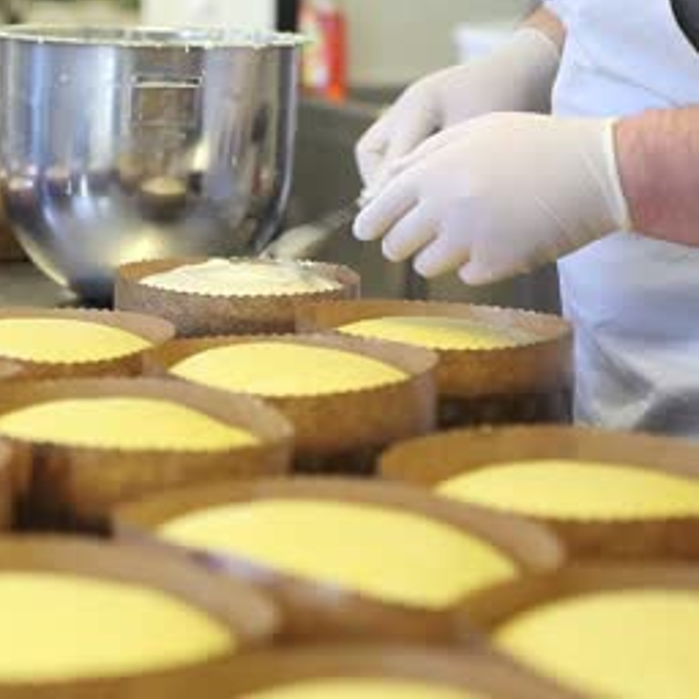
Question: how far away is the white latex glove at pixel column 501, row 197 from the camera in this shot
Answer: Somewhere near 1.85 metres.

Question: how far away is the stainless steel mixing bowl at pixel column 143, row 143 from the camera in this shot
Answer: It's 2.15 metres away.

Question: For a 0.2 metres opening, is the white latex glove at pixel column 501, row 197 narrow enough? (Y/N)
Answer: Y

